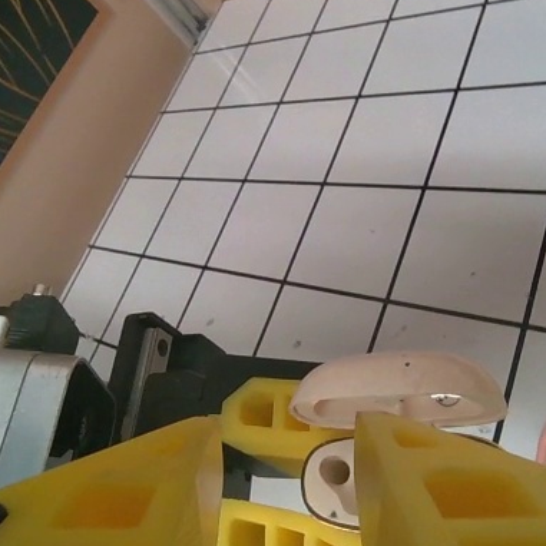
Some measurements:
To move the lid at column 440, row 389 away from the middle of the image, do I slide it right or left?

Right

Would the lid be in the half of this photo touching the neighbouring image if the neighbour went on the left?

No

